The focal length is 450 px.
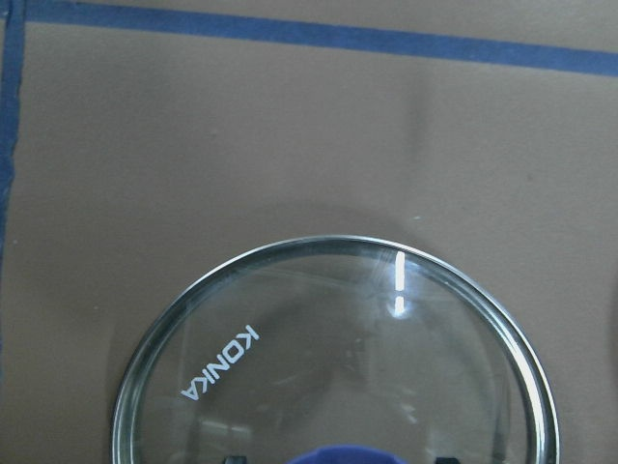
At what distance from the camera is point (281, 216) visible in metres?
0.192

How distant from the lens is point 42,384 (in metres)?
0.196

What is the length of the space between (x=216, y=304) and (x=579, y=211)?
0.159 metres

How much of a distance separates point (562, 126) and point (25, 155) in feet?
0.753

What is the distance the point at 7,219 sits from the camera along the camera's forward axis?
194 millimetres

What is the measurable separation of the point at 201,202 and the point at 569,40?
169 mm

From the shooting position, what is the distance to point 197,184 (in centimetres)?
19.2

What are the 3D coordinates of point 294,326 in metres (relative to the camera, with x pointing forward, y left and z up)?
(0.191, 0.006, -0.039)

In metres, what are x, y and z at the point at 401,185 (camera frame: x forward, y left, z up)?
(0.190, -0.039, 0.021)

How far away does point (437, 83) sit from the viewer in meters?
0.188

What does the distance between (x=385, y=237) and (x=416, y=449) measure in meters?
0.093

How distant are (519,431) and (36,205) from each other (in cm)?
23.0

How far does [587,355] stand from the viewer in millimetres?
192

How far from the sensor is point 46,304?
195 mm

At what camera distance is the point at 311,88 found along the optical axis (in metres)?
0.189

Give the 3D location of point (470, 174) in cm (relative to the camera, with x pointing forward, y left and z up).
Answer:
(19.0, -6.8, 2.5)

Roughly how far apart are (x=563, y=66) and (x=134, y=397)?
23.0cm

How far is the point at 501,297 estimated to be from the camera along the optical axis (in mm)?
191
